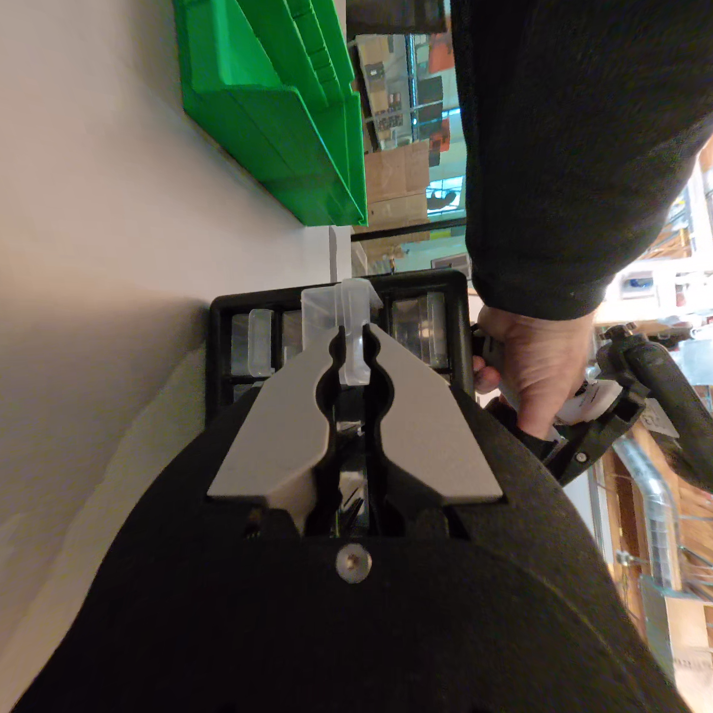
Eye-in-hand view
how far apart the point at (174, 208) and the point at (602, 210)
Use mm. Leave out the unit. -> 274
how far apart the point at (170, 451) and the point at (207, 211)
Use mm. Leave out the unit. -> 207
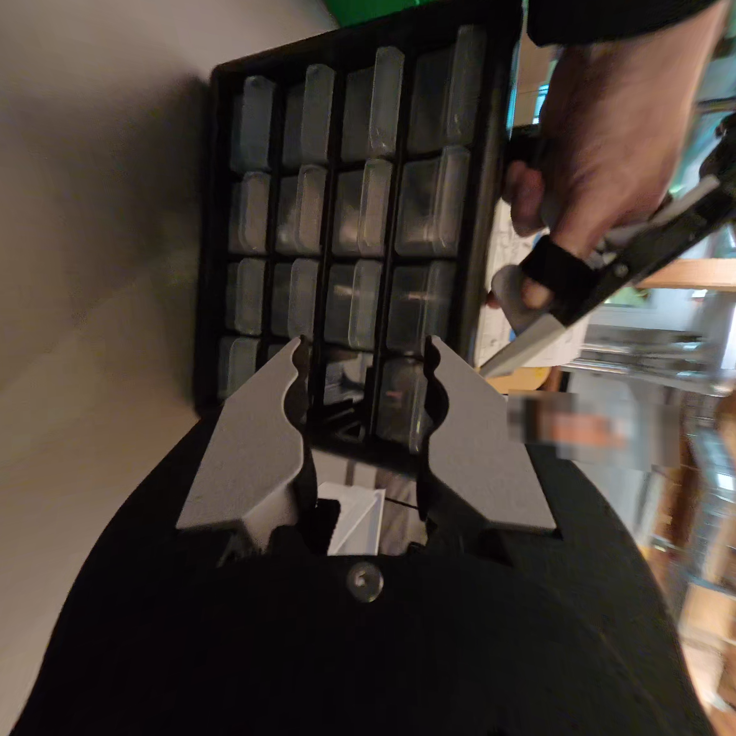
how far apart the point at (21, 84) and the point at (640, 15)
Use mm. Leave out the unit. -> 279
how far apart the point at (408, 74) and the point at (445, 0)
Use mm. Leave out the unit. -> 33
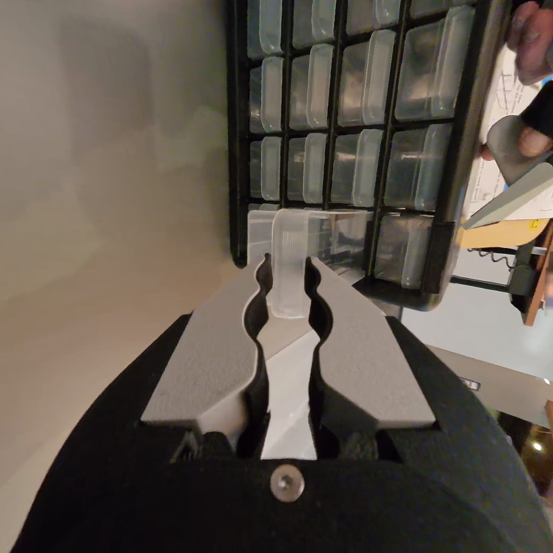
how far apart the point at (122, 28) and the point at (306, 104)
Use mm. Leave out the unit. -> 137
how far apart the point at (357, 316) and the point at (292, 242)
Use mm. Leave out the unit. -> 55
